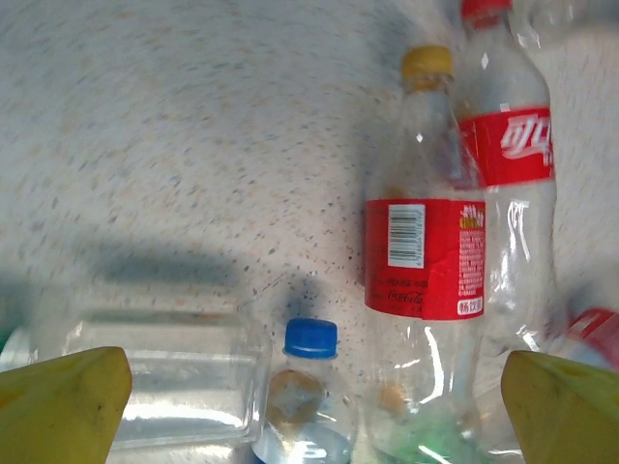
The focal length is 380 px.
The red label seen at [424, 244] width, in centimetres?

6.5

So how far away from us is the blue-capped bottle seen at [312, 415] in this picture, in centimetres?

21.7

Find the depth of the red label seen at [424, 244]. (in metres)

0.198

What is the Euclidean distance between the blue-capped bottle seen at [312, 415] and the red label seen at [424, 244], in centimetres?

11.7

